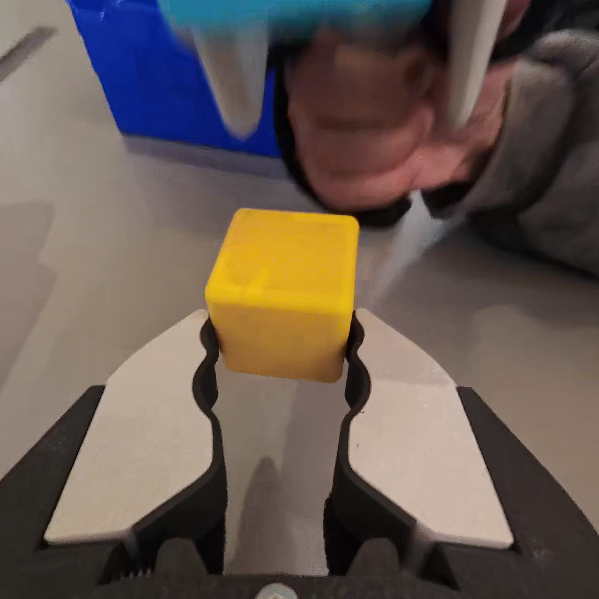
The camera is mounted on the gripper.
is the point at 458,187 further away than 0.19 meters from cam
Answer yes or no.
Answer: yes
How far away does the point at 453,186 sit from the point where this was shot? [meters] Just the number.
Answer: 0.272
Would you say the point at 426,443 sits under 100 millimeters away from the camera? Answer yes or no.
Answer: yes
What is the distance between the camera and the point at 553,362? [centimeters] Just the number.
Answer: 26.3
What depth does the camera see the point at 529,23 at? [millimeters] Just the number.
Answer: 122
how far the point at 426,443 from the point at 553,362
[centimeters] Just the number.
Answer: 23.8
